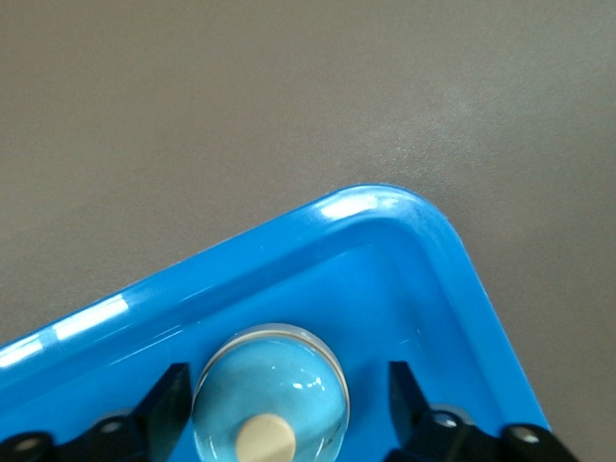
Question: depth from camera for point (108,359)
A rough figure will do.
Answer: 16 centimeters

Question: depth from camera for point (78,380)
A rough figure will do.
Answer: 17 centimeters

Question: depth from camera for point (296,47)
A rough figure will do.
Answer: 18 centimeters

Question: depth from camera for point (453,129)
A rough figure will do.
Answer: 18 centimeters

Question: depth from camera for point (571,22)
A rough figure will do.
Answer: 19 centimeters

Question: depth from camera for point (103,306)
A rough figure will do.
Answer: 14 centimeters

